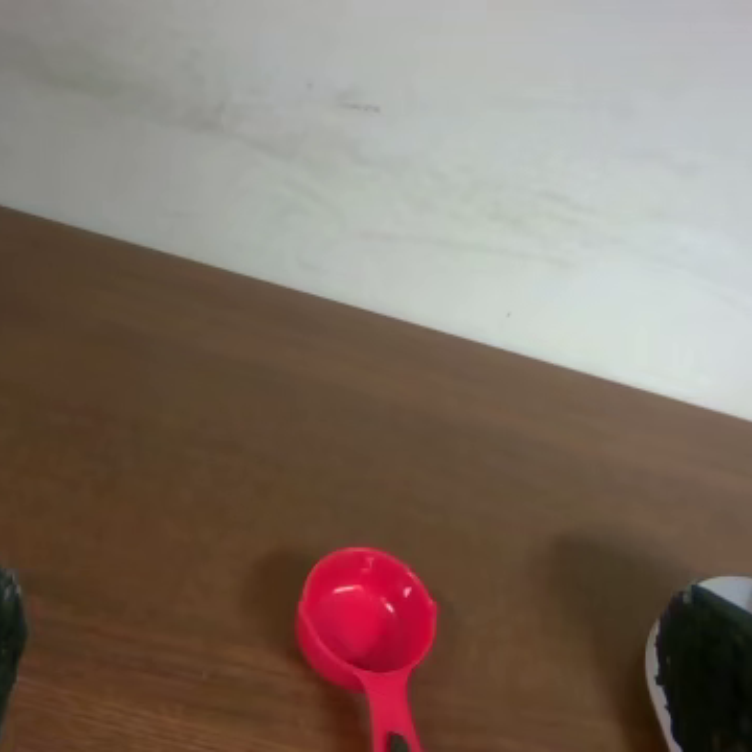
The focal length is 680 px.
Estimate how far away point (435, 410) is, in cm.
50.7
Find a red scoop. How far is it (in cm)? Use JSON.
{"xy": [364, 608], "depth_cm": 31.2}
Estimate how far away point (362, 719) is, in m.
0.273
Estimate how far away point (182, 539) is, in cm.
33.0
